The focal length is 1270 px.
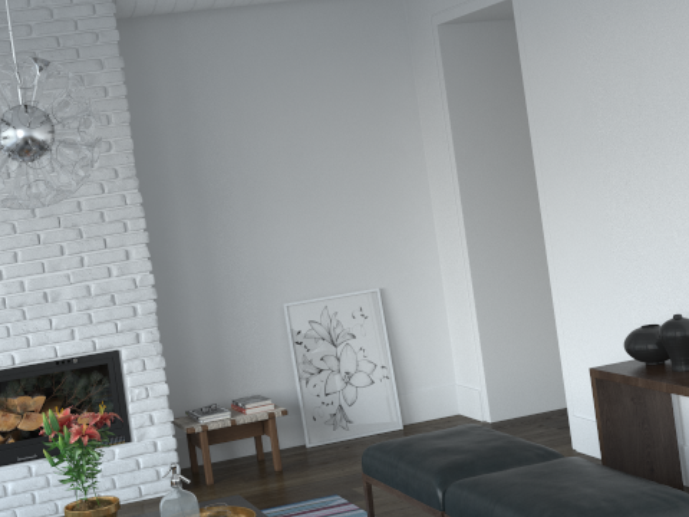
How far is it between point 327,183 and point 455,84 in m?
0.99

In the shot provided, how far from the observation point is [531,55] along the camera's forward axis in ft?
22.3

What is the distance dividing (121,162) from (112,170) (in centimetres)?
6

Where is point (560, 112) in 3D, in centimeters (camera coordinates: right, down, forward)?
(109, -75, 662)

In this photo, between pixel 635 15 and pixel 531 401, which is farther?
pixel 531 401

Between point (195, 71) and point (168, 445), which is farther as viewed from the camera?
point (195, 71)

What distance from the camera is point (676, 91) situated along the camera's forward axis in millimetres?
5711

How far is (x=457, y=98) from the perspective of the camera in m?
7.84

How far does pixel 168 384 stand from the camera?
7648 mm

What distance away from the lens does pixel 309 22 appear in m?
7.92

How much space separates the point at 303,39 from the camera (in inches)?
311

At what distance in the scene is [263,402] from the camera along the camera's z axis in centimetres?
740

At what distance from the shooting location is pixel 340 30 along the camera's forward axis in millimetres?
7990

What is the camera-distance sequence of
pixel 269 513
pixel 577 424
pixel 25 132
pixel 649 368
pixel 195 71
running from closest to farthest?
pixel 25 132 → pixel 649 368 → pixel 269 513 → pixel 577 424 → pixel 195 71

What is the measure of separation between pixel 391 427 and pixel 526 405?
83cm

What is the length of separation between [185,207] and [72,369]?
4.34 ft

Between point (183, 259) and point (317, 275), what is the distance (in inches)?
34.2

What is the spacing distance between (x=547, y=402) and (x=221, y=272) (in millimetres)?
2171

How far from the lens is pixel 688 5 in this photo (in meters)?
5.54

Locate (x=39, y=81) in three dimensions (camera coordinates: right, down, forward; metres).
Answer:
(-1.12, -0.65, 4.60)

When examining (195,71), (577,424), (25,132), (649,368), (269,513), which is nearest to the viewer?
(25,132)

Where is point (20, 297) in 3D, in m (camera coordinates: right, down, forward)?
(-1.74, 0.22, 6.74)

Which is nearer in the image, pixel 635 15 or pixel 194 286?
pixel 635 15
